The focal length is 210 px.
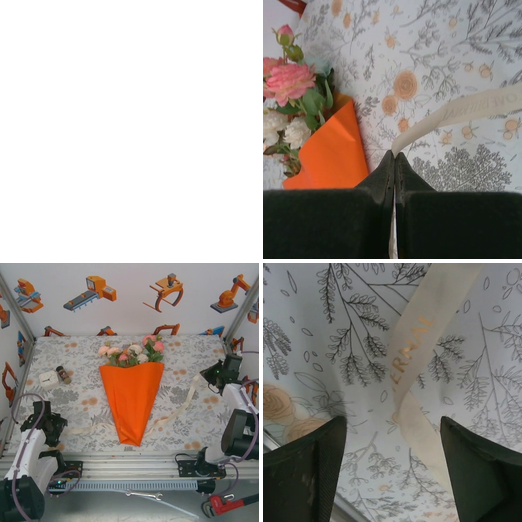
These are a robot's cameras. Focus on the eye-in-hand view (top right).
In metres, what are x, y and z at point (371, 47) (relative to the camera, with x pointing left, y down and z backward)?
(0.032, -0.125, -0.323)

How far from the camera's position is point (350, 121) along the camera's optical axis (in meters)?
0.35

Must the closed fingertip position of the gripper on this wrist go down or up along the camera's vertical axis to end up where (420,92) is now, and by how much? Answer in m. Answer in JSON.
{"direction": "up", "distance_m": 0.067}

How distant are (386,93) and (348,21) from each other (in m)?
0.14

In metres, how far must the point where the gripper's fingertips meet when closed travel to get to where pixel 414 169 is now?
0.16

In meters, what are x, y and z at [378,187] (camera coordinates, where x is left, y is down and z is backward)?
(0.005, 0.023, -0.084)

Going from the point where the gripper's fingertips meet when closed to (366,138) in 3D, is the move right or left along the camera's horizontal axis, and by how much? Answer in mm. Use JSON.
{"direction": "left", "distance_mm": 45}

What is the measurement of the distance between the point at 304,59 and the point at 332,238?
1.323 ft

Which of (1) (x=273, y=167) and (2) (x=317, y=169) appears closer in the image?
(2) (x=317, y=169)

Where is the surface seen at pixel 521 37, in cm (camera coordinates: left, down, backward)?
(-12.2, -8.6, -19.4)

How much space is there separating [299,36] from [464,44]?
373 millimetres

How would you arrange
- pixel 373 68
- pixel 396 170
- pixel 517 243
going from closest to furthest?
pixel 517 243 → pixel 396 170 → pixel 373 68

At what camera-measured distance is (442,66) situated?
0.25 metres

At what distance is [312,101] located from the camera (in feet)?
1.16

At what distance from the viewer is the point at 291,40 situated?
0.36 metres

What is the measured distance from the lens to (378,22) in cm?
30.7

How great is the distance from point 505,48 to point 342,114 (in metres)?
0.24

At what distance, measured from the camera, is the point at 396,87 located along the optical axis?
0.990 ft

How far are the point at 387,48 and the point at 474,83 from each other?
13.8 centimetres

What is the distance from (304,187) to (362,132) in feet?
0.64

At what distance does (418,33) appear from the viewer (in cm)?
26.6

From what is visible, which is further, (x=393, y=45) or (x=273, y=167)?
(x=273, y=167)

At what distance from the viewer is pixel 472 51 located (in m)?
0.23

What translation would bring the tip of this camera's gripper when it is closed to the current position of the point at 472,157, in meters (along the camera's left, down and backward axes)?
(-0.090, 0.014, -0.093)

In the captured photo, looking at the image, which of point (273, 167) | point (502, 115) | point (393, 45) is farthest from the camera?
point (273, 167)

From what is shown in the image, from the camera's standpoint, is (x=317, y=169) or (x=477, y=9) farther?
(x=317, y=169)

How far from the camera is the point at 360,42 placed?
0.34m
